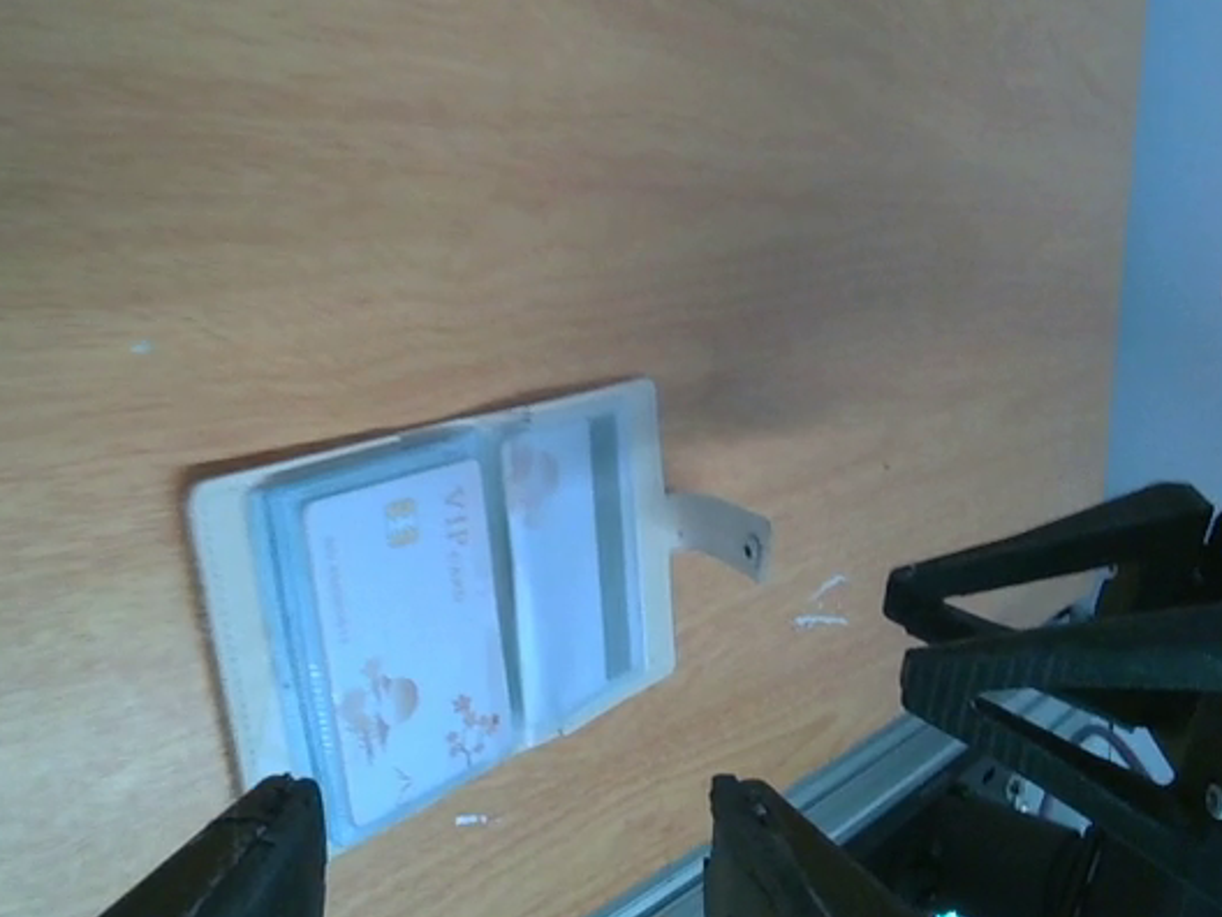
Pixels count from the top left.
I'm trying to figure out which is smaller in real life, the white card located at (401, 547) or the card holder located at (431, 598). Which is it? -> white card
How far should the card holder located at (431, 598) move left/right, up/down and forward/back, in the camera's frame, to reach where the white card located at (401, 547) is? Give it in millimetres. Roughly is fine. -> 7 to the left; 14 up; 8 back
